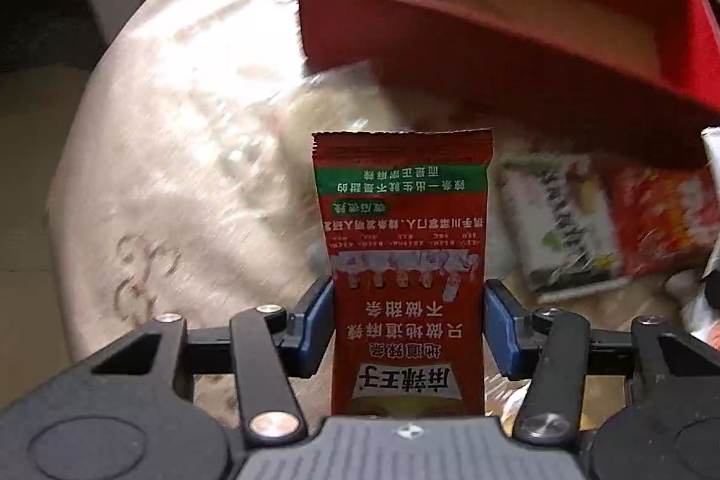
The camera is separated from the red snack packet by 5in.
Looking through the camera, the open red box is about 10in away.
